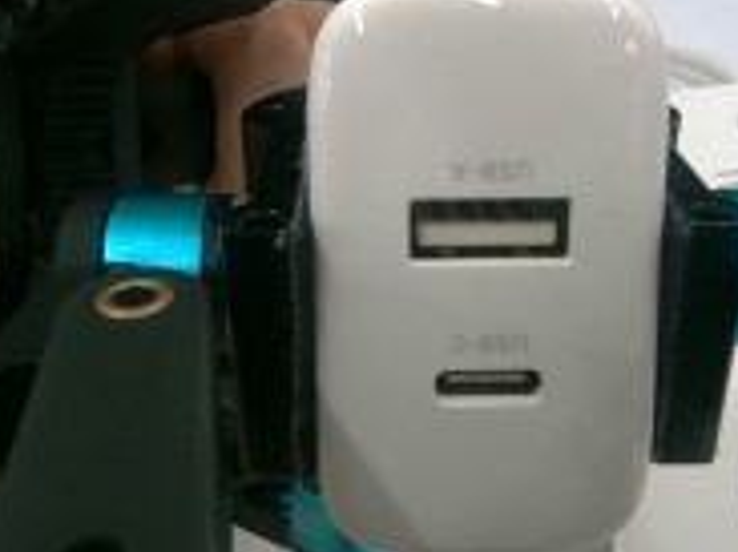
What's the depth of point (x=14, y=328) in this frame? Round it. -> 3 inches.
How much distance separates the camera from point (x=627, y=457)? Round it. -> 4 inches.
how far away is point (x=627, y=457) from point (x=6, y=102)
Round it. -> 4 inches.
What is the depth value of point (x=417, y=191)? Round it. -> 3 inches.
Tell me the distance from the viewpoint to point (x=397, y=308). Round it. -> 3 inches.
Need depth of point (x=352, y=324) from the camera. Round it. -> 4 inches.
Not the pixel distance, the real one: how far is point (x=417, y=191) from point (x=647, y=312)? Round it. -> 1 inch.
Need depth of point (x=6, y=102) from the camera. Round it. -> 5 inches.
